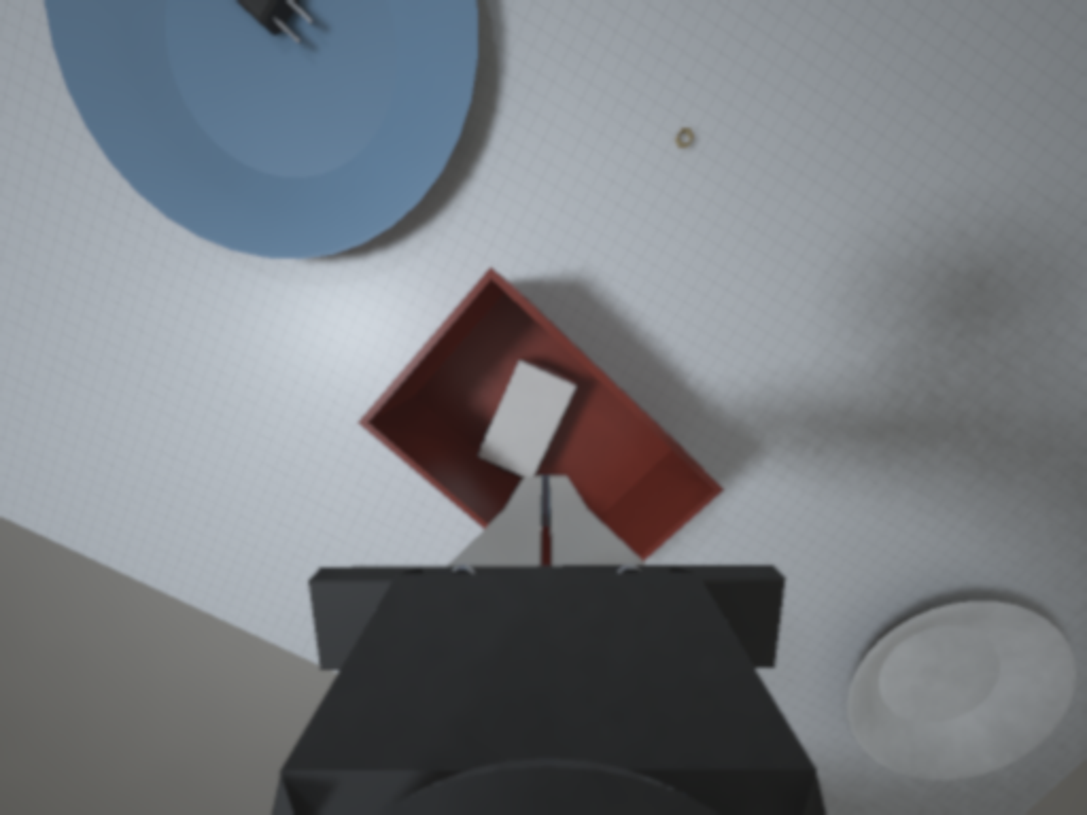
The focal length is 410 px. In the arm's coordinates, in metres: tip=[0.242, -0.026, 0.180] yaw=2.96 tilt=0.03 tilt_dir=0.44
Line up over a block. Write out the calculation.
Block: at (527, 417)
Going straight down, the gripper lands at: (549, 418)
Offset right in the image ≈ -0.013 m
Offset up in the image ≈ 0.001 m
Image right, in the arm's axes = (cos(yaw), sin(yaw)) = (cos(2.96), sin(2.96)) = (-0.984, 0.181)
Image up, in the arm's axes = (-sin(yaw), cos(yaw)) = (-0.181, -0.984)
Move = offset right × image right + offset up × image up = -0.013 × (-0.984, 0.181) + 0.001 × (-0.181, -0.984) = (0.013, -0.003) m
Target = tip + move = (0.242, -0.026) + (0.013, -0.003) = (0.255, -0.029) m
Distance to move = √(0.013² + (-0.003)²) = 0.013 m
Lined up already (within 0.02 m)? 0.013 < 0.02, so yes
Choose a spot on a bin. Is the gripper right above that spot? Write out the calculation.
Bin: at (580, 446)
Going straight down, the gripper lands at: (549, 418)
Offset right in the image ≈ 0.022 m
Offset up in the image ≈ -0.028 m
Image right, in the arm's axes = (cos(yaw), sin(yaw)) = (cos(2.96), sin(2.96)) = (-0.984, 0.181)
Image up, in the arm's axes = (-sin(yaw), cos(yaw)) = (-0.181, -0.984)
Move = offset right × image right + offset up × image up = 0.022 × (-0.984, 0.181) + (-0.028) × (-0.181, -0.984) = (-0.017, 0.032) m
Target = tip + move = (0.242, -0.026) + (-0.017, 0.032) = (0.225, 0.006) m
Distance to move = √((-0.017)² + 0.032²) = 0.036 m
Lined up (within 0.02 m)? 0.036 ≥ 0.02, so no
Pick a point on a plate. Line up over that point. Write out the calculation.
Plate: at (272, 111)
Going straight down, the gripper lands at: (549, 418)
Offset right in the image ≈ -0.170 m
Offset up in the image ≈ 0.190 m
Image right, in the arm's axes = (cos(yaw), sin(yaw)) = (cos(2.96), sin(2.96)) = (-0.984, 0.181)
Image up, in the arm's axes = (-sin(yaw), cos(yaw)) = (-0.181, -0.984)
Move = offset right × image right + offset up × image up = -0.170 × (-0.984, 0.181) + 0.190 × (-0.181, -0.984) = (0.133, -0.218) m
Target = tip + move = (0.242, -0.026) + (0.133, -0.218) = (0.375, -0.244) m
Distance to move = √(0.133² + (-0.218)²) = 0.255 m
Lined up already (within 0.02 m)? 0.255 ≥ 0.02, so no
